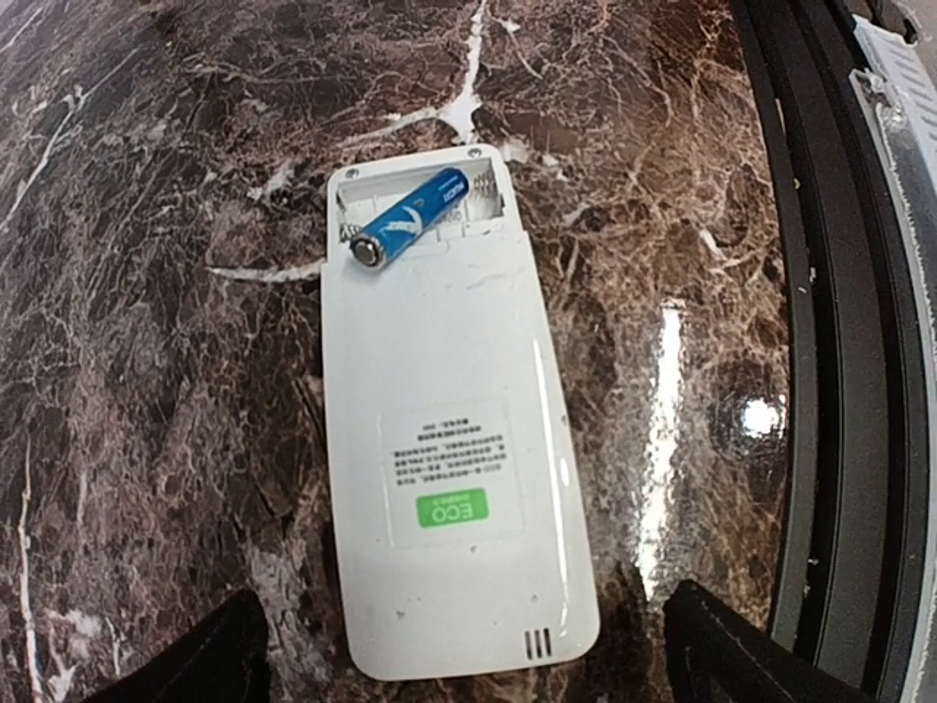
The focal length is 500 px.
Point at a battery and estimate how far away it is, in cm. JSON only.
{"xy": [382, 240], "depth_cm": 11.3}
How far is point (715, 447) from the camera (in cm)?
11.8
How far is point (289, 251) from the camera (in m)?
0.148
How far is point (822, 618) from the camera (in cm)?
9.8
